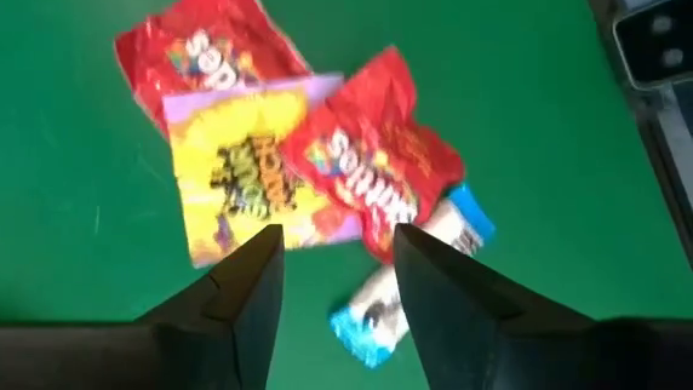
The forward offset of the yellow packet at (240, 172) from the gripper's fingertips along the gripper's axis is 6 centimetres.
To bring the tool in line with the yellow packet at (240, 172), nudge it left.
